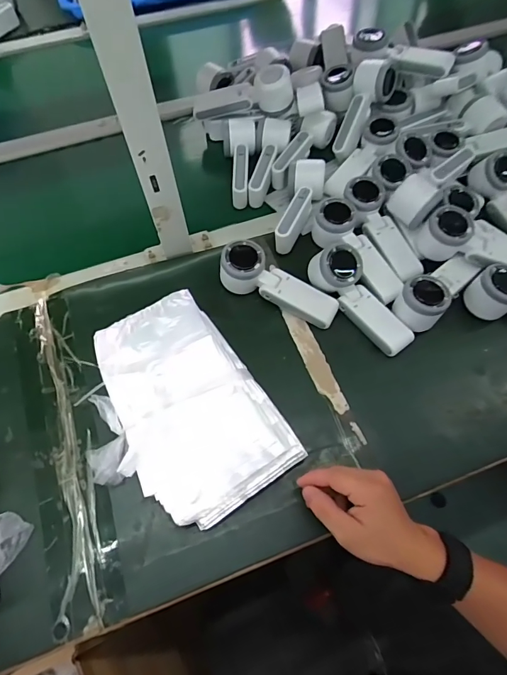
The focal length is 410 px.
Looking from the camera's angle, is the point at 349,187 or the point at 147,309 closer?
the point at 147,309

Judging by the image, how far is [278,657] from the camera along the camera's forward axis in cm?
51.0

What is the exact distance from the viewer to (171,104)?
0.753m

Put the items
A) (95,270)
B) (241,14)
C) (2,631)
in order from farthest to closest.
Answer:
(241,14), (95,270), (2,631)

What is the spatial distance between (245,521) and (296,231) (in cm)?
38.9

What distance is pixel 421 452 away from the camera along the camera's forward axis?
1.910ft

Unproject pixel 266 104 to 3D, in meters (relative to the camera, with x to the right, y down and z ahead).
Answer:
(0.021, -0.382, 0.664)

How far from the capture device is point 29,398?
50.4 cm

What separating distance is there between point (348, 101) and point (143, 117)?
426 millimetres

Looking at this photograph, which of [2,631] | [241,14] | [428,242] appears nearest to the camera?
[2,631]

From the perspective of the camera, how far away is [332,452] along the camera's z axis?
468 mm

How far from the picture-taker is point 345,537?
1.275 ft

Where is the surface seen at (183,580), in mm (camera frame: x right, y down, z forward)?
(-73, 252, 420)

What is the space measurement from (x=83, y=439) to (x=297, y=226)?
1.300 ft

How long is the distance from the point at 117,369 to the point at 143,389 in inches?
1.82

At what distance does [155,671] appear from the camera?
605 mm

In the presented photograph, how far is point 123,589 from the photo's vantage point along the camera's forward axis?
0.409 m

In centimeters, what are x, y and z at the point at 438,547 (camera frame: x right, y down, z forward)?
(17.8, 20.3, 39.0)

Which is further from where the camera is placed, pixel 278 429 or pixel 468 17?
pixel 468 17

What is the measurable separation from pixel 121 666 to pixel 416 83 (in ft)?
3.260

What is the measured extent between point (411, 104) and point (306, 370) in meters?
0.489

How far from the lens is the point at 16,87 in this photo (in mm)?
942

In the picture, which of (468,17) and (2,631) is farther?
(468,17)
